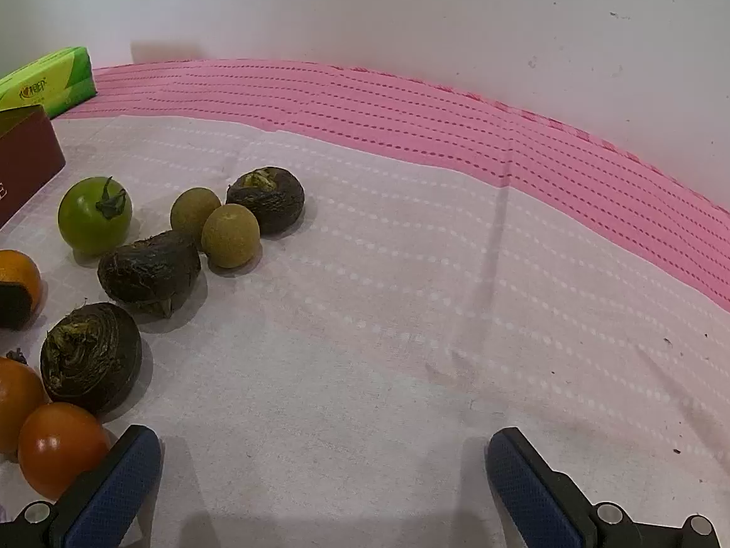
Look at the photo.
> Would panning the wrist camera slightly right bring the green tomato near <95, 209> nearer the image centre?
no
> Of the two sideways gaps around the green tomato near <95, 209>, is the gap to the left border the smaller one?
yes
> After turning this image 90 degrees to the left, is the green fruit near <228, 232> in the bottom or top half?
bottom
